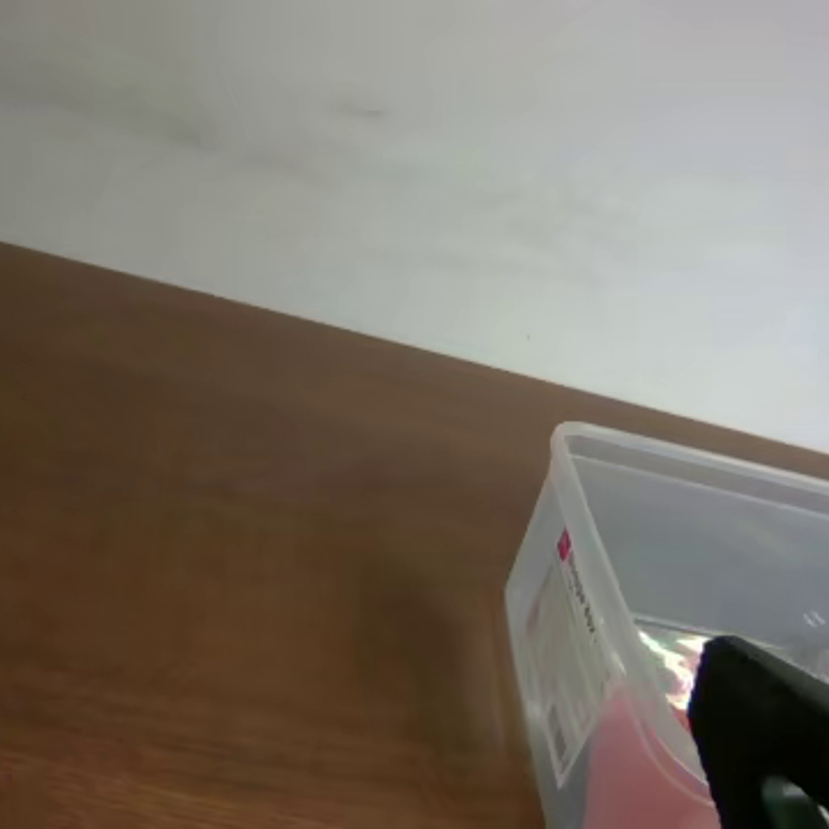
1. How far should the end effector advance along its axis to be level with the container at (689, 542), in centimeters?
23.5 cm
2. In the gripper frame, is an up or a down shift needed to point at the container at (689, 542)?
down
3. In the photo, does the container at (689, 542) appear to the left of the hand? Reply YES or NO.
NO
